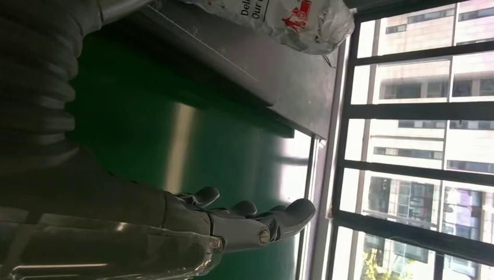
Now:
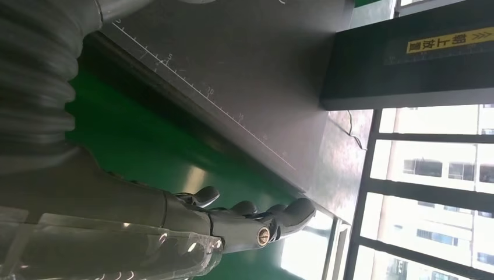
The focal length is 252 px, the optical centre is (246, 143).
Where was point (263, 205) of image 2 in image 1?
[239, 127]
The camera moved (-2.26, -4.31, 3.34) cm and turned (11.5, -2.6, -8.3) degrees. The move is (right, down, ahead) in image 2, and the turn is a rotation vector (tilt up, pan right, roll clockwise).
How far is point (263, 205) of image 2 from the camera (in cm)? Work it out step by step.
In image 1: (239, 127)
Lens distortion: small
Without the rotation = (239, 127) rotated by (-11.5, 2.6, 8.3) degrees = (249, 178)
Disparity in y = 178 - 205 = -27 px
Pixels from centre = 178 - 143 = 35 px
Depth = (focal length * move down - pixels from centre * move ahead) / disparity = (252 * (-4.31) - 35 * 3.34) / (-27) = (-1086.12 - 116.9) / (-27) = -1203.02 / (-27) = 44.6 cm
